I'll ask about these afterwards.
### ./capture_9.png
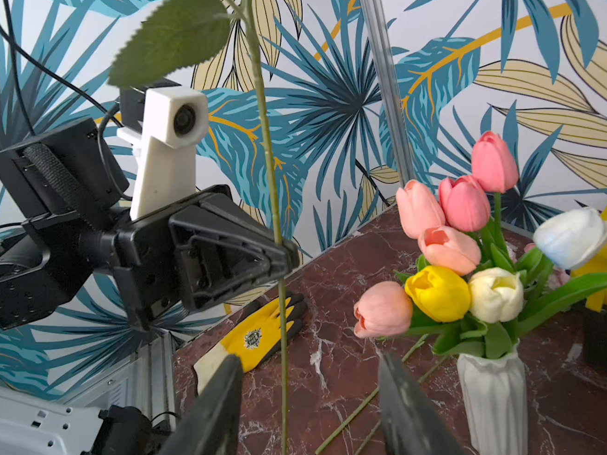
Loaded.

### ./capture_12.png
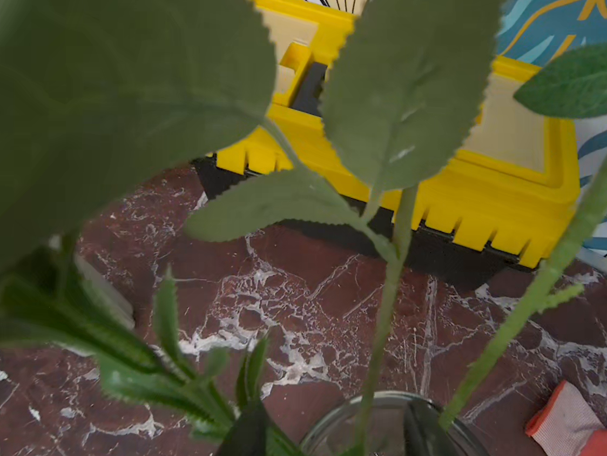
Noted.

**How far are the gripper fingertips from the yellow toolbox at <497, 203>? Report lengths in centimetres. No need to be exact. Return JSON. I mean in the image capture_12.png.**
{"estimate_cm": 23}

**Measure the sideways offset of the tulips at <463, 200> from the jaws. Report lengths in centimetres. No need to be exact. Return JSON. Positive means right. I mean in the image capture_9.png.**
{"right_cm": 12}

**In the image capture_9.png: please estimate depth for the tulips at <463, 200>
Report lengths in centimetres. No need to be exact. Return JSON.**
{"estimate_cm": 25}

